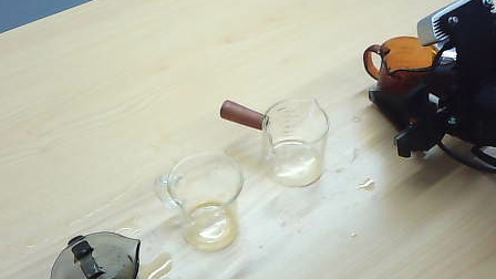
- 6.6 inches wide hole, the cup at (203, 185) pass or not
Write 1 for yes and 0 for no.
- 1
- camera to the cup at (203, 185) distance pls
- 47.3 centimeters
